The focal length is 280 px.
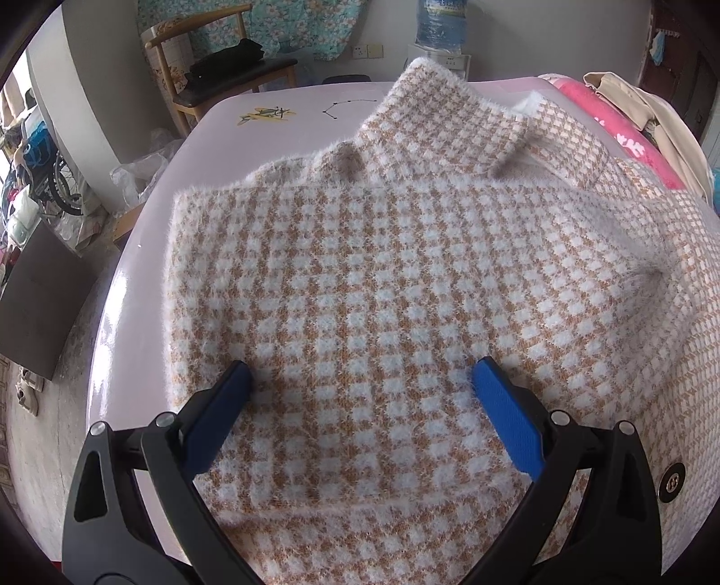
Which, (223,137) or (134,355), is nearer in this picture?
(134,355)

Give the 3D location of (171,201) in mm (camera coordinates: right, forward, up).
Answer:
(-171, 199, 77)

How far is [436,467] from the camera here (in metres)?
0.08

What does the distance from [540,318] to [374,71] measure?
5.652 feet

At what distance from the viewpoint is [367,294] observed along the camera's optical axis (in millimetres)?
123

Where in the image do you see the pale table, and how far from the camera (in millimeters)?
(135, 279), 155 millimeters

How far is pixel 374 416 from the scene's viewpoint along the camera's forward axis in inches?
3.80

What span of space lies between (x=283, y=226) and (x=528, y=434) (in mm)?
136

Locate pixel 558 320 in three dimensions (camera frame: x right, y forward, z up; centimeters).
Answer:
(9.5, 10.6, -1.6)

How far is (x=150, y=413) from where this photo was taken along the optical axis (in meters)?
0.11

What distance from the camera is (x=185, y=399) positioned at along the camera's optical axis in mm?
91

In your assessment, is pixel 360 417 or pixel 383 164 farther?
pixel 383 164

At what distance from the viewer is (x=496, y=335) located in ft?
0.36

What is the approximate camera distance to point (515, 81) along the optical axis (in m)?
0.32

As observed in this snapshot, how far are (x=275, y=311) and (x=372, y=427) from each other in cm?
6.3

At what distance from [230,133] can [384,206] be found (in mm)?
235

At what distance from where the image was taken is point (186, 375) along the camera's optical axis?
0.315 ft

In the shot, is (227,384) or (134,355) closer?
(227,384)
